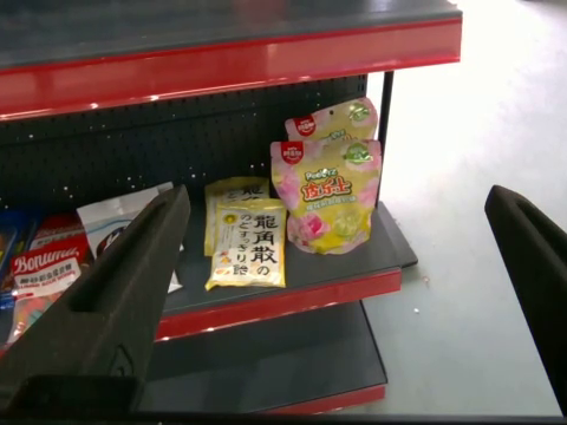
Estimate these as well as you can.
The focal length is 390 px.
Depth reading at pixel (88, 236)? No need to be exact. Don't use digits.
twenty-eight inches
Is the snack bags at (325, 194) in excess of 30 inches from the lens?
nope
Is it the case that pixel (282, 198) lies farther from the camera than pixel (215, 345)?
nope
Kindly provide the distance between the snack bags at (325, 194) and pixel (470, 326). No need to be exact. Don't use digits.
thirty-two inches
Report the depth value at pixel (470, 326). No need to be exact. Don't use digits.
forty-five inches
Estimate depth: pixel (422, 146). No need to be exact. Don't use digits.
sixty-seven inches
